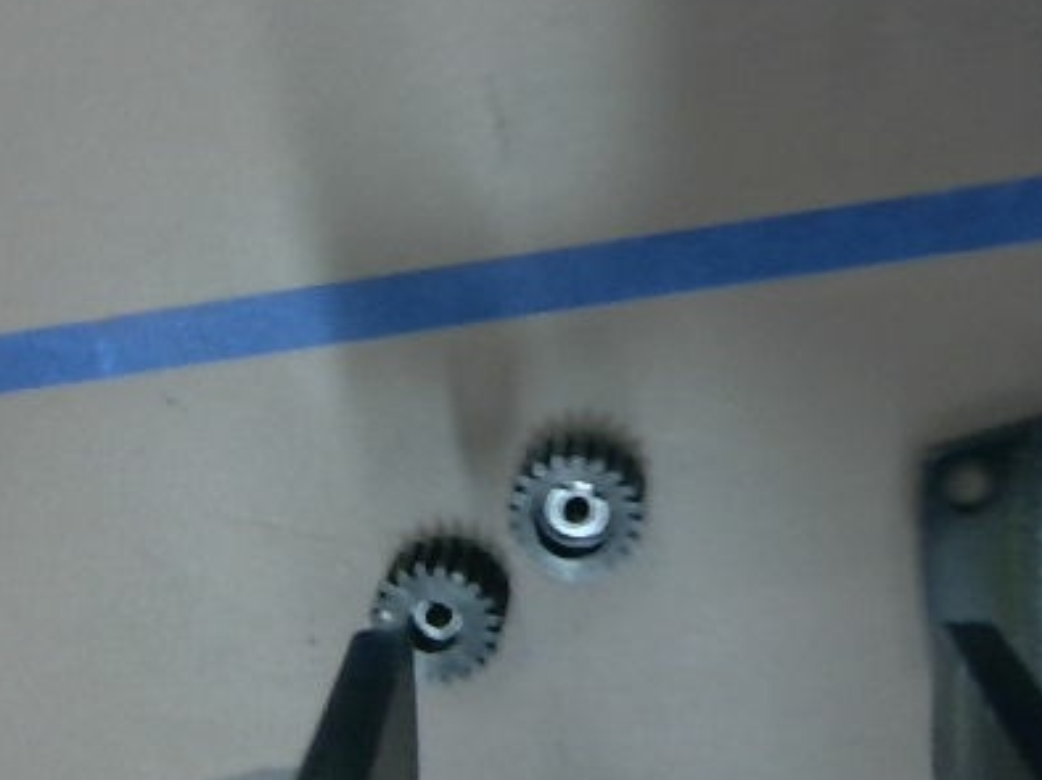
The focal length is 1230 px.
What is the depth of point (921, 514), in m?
0.194
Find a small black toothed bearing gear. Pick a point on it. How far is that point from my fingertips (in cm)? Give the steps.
Where the fingertips would meet: pixel (670, 682), depth ~ 16.0 cm
Small black toothed bearing gear: pixel (577, 495), depth ~ 19.6 cm
Forward = object depth - fingertip depth = 19.6 - 16.0 = 3.6 cm
Right of the fingertips ~ -1.2 cm
Down from the fingertips ~ -1.7 cm
Total distance = sqrt(forward**2 + right**2 + down**2) = sqrt(3.6**2 + (-1.2)**2 + (-1.7)**2) = 4.2 cm
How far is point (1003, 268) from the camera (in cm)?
18.7
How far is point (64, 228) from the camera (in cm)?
19.6
